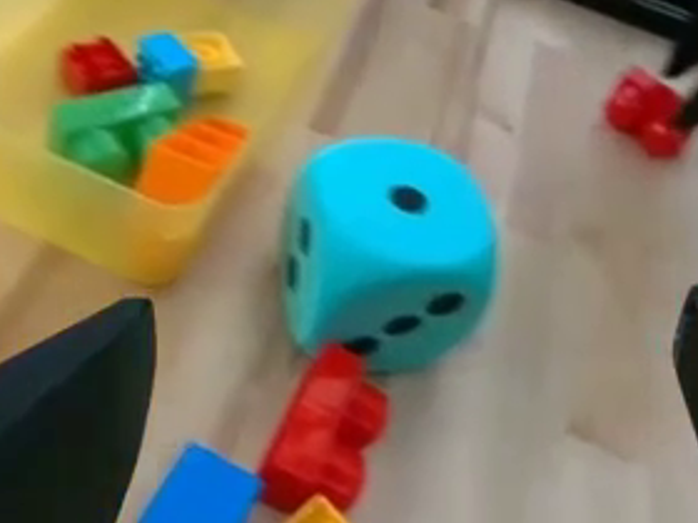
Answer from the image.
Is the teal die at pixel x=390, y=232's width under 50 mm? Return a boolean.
False

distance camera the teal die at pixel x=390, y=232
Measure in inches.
About 13.1 in from the camera.

